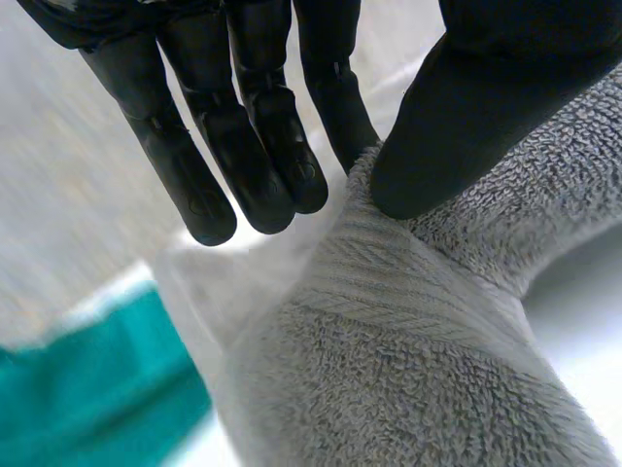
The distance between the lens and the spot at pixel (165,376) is 274 millimeters.
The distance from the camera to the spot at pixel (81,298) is 587 millimeters.
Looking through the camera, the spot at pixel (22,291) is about 552 millimeters away.
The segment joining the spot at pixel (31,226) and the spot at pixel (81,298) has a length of 128 millimeters.
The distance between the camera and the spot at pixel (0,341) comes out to 555 millimeters.
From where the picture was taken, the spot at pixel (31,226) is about 537 millimeters away.
